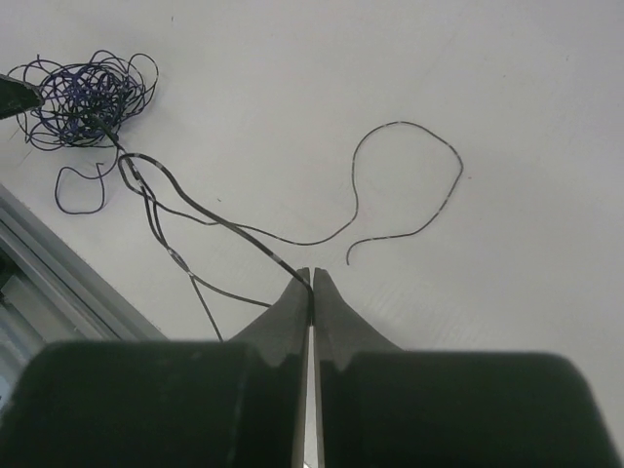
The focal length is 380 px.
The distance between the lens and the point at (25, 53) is 49.0 cm.
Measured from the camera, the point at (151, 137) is 40.3 cm away.
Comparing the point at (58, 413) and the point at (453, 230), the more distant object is the point at (453, 230).
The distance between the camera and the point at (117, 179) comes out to 39.8 cm.
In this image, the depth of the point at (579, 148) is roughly 30.7 cm.
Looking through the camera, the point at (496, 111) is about 33.0 cm away.
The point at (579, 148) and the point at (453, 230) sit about 12.2 cm from each other.
